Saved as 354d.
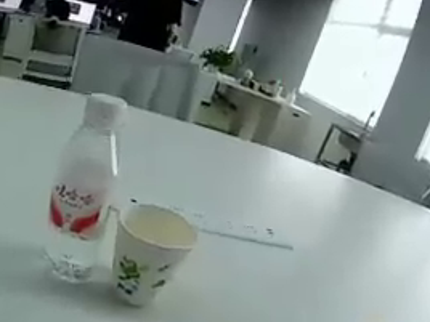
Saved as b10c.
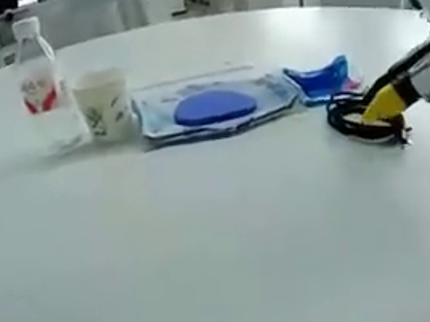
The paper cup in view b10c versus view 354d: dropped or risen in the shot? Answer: risen
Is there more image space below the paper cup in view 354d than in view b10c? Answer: no
